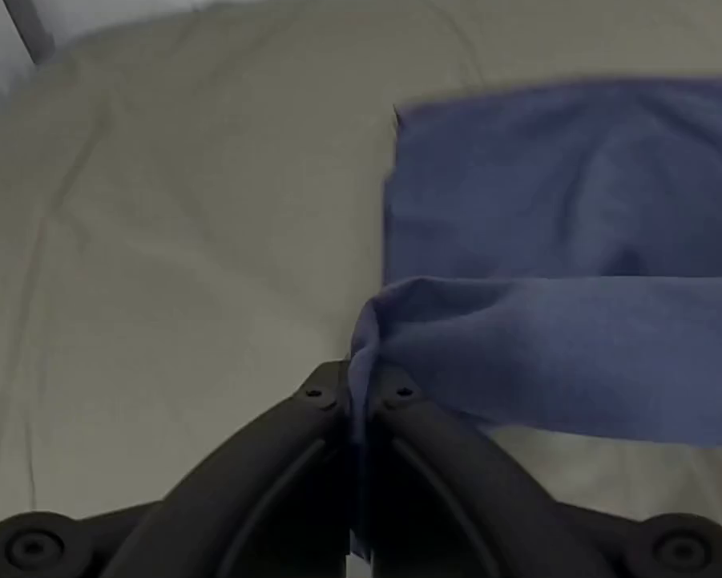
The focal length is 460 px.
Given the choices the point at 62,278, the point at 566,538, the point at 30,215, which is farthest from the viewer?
the point at 30,215

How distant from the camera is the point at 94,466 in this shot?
0.743 ft

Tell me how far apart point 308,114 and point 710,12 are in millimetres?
534

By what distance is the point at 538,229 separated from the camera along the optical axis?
257mm

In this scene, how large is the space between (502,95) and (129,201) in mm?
319

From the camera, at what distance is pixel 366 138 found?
0.344 m

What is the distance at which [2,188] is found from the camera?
0.388 meters

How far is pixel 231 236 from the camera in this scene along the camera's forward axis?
30.6cm

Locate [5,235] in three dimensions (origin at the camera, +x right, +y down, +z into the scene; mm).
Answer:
(-334, -28, 345)

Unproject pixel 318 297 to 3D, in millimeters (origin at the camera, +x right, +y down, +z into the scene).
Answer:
(-25, 5, 271)

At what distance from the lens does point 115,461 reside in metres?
0.228

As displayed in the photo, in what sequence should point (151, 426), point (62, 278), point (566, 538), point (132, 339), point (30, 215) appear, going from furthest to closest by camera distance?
point (30, 215) → point (62, 278) → point (132, 339) → point (151, 426) → point (566, 538)

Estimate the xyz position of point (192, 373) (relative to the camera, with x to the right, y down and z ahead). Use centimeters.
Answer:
(-9.6, 5.3, 25.4)

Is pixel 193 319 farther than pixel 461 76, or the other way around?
pixel 461 76

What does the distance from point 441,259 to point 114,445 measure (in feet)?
0.714

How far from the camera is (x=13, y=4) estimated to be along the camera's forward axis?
2.661ft

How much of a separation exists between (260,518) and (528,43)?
470 mm

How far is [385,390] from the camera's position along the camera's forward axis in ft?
0.329

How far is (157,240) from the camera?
0.314 metres

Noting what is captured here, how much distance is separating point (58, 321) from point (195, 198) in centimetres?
14.1

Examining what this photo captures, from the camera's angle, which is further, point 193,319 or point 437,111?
point 437,111

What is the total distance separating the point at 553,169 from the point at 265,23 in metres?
0.434

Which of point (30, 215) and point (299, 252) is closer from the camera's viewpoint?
point (299, 252)
